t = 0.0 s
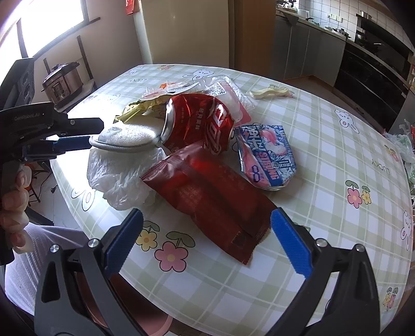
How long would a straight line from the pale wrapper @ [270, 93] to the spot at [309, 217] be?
31.1 cm
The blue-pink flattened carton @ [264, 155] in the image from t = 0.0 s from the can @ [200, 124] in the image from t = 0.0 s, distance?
10.3 cm
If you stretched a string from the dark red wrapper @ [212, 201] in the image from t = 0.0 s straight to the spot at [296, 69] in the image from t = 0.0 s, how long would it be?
179.2 cm
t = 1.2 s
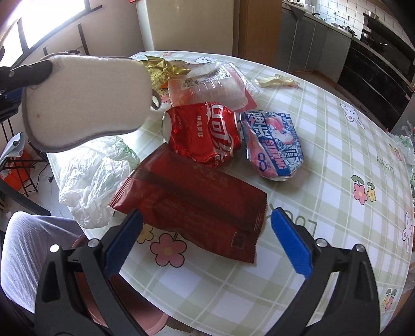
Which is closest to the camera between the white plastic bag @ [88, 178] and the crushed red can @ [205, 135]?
The white plastic bag
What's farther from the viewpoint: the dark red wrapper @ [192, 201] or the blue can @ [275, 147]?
The blue can
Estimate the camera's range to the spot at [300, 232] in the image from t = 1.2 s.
7.6 cm
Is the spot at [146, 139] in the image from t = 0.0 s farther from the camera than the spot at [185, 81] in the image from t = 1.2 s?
Nope
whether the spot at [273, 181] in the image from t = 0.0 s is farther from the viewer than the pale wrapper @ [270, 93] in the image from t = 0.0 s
Nope
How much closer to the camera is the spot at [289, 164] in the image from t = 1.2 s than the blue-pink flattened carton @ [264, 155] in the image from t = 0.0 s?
3.7 cm
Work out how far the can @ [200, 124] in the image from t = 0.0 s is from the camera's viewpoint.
21.3 cm
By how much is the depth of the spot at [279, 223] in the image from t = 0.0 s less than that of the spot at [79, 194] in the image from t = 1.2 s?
2.5 cm
